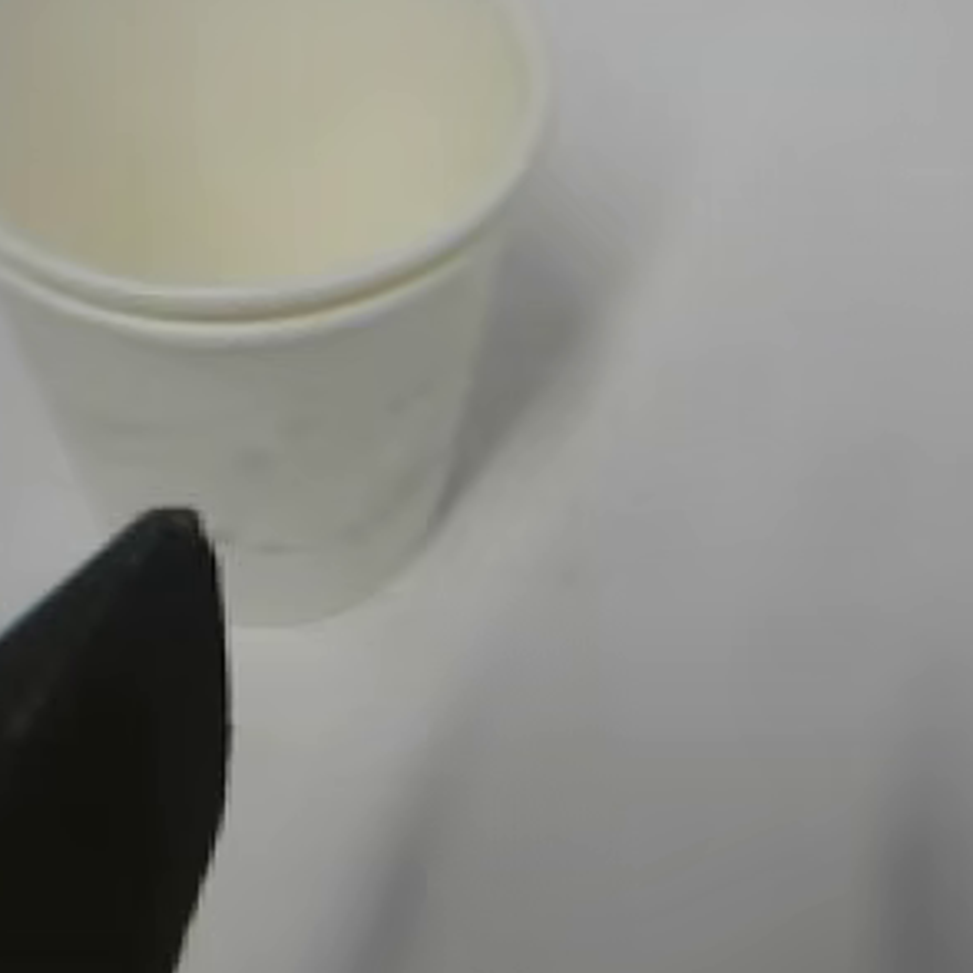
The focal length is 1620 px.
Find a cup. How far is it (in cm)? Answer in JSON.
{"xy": [230, 114], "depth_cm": 22.1}
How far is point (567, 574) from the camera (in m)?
0.253
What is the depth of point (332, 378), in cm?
18.2
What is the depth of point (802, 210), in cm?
31.3
